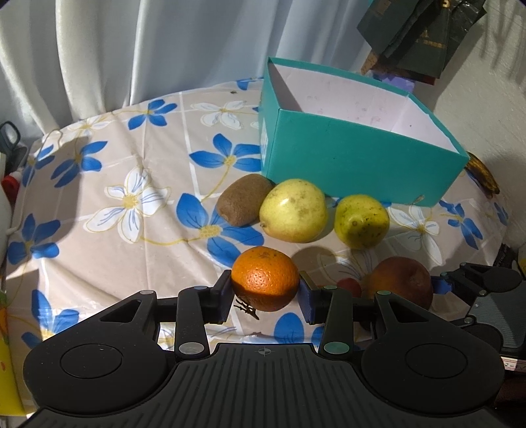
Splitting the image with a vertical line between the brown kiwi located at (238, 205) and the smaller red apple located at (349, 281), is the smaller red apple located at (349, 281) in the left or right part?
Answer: right
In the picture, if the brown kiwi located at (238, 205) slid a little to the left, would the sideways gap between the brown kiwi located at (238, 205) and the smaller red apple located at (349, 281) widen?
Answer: yes
